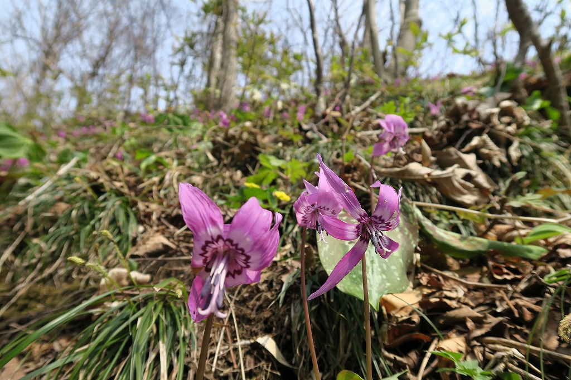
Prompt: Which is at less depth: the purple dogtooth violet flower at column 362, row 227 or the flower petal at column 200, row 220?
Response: flower petal

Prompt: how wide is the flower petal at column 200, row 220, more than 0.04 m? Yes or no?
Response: no

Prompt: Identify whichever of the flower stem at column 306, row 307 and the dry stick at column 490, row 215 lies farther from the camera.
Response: dry stick

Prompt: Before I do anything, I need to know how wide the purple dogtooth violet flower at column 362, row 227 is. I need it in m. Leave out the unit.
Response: 0.049

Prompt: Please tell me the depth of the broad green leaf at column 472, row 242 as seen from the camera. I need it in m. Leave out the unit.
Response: 0.298

